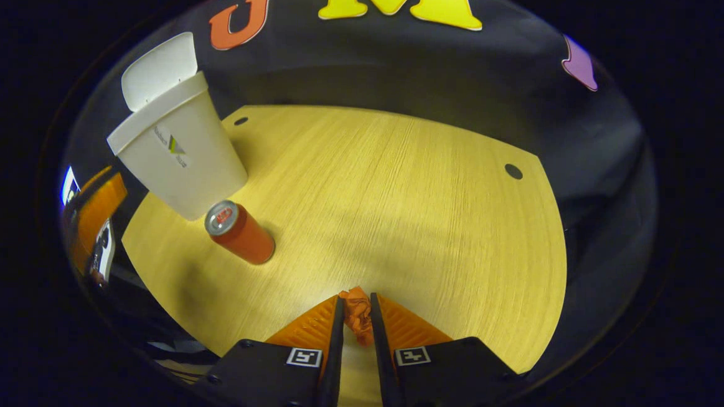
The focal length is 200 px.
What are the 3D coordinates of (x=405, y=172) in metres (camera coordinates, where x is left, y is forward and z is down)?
(-0.089, 0.399, -0.073)

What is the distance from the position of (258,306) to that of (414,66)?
0.622 m

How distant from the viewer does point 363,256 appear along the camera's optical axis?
0.283 metres

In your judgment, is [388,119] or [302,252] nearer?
[302,252]

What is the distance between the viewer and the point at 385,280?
0.849 ft

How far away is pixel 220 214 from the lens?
196 mm

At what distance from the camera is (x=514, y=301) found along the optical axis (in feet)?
0.710

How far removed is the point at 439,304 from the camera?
0.759ft

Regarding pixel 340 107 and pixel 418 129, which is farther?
pixel 340 107

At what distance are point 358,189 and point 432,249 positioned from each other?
0.586ft

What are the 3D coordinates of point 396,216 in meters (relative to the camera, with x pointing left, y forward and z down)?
(-0.057, 0.327, 0.025)

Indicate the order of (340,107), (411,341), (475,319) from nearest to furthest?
(411,341) → (475,319) → (340,107)

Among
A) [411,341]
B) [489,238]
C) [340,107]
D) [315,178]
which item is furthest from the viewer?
[340,107]

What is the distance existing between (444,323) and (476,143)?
0.502m

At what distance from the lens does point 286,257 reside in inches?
11.01

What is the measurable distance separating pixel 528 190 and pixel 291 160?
0.575m

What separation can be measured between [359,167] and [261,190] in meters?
0.209

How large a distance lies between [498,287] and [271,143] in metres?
0.613

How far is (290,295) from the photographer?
243mm

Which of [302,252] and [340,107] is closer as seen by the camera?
[302,252]

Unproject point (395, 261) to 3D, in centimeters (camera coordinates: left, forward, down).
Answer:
(-4.9, 27.6, 9.5)

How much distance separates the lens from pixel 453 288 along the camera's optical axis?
24.4 cm

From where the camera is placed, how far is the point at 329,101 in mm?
559
